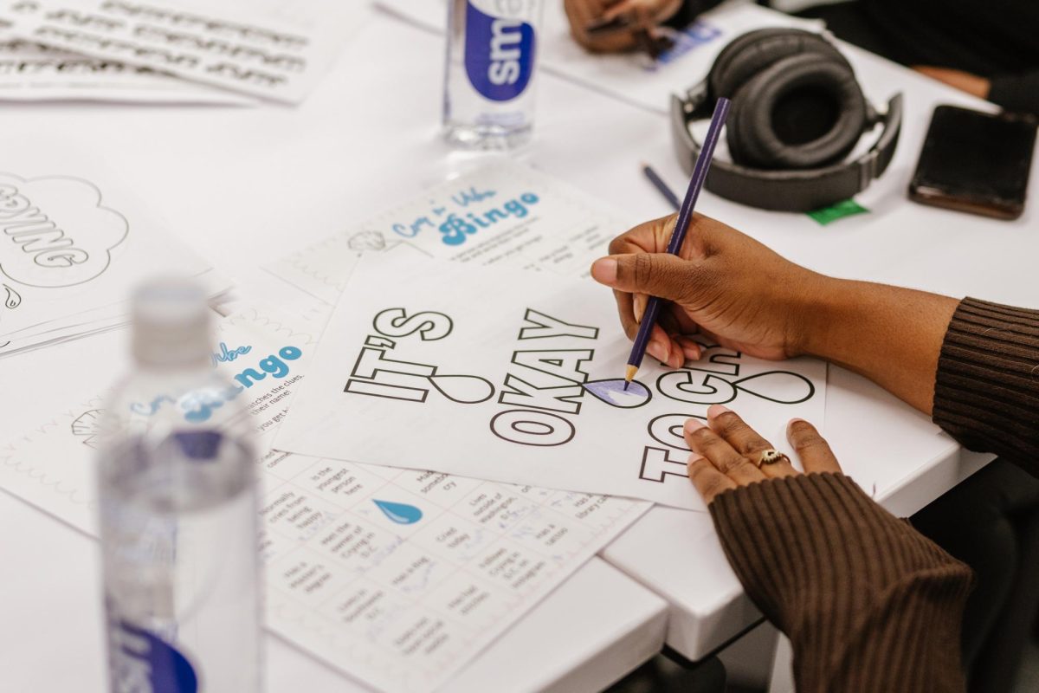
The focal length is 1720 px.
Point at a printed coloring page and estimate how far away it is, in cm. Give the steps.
Position in the image: (519, 384)
Opposite edges: (312, 363), (819, 417)
Size in pixels = sqrt((819 - 312)**2 + (417 - 363)**2) = 510 px
Actual size ~ 28.0 cm
Distance = focal length * actual size / size in pixels = 1720 * 28.0 / 510 = 94.4 cm
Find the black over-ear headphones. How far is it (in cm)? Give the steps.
Position in the image: (785, 123)
Opposite edges: (671, 98), (893, 152)
Size in pixels = sqrt((893 - 671)**2 + (152 - 98)**2) = 228 px
Actual size ~ 14.9 cm
Distance = focal length * actual size / size in pixels = 1720 * 14.9 / 228 = 112.4 cm
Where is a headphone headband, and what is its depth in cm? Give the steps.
Position in the image: (781, 182)
Opposite edges: (675, 152), (881, 173)
Size in pixels = sqrt((881 - 675)**2 + (173 - 152)**2) = 207 px
Actual size ~ 13.5 cm
Distance = focal length * actual size / size in pixels = 1720 * 13.5 / 207 = 112.2 cm
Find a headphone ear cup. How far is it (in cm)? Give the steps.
Position in the image: (763, 56)
Opposite edges: (707, 74), (824, 38)
Size in pixels = sqrt((824 - 707)**2 + (74 - 38)**2) = 122 px
Actual size ~ 8.0 cm
Distance = focal length * actual size / size in pixels = 1720 * 8.0 / 122 = 112.8 cm
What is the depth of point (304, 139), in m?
1.16
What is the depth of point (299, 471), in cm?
87.5
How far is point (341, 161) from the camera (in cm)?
113.7
